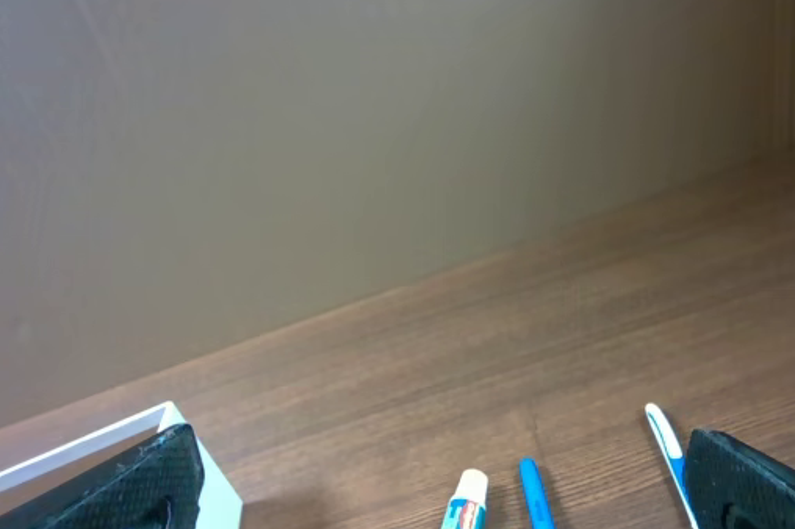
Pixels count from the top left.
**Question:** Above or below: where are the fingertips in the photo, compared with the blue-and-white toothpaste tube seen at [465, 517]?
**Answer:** Above

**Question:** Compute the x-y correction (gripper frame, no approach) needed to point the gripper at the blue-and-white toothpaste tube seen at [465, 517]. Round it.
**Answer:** Right 1 cm and down 18 cm

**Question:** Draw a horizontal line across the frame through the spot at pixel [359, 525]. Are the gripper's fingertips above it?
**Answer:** Yes

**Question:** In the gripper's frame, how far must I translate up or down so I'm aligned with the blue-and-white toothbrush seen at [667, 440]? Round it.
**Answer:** Down 15 cm

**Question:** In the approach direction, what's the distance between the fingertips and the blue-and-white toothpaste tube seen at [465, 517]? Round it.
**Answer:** ~13 cm

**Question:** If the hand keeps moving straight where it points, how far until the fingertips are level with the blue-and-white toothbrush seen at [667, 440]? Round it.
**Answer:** ~16 cm

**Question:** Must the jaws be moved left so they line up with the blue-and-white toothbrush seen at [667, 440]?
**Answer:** No

